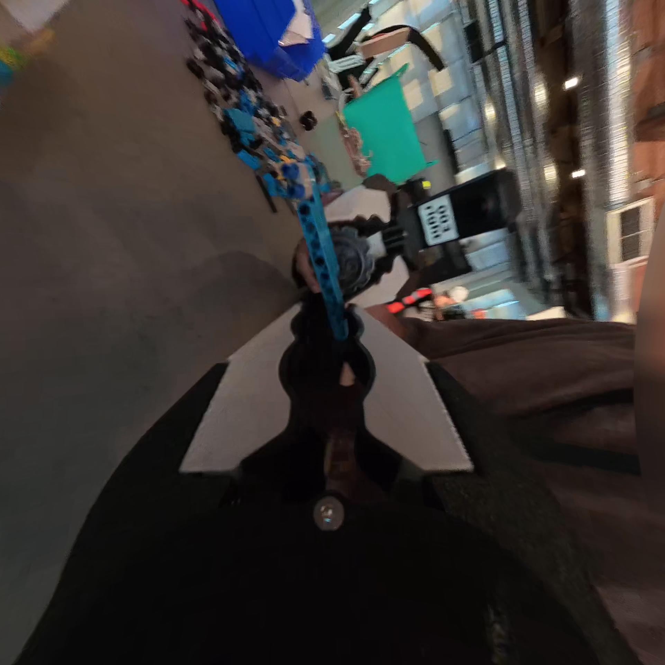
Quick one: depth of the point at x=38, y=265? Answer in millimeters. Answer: 132 millimeters
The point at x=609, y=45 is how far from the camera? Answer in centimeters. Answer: 236.6 centimeters
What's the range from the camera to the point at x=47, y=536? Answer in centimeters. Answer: 10.9 centimeters
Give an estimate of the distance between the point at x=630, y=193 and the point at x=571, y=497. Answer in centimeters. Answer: 415.7 centimeters
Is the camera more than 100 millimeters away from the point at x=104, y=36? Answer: yes
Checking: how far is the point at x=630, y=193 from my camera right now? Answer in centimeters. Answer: 284.8 centimeters
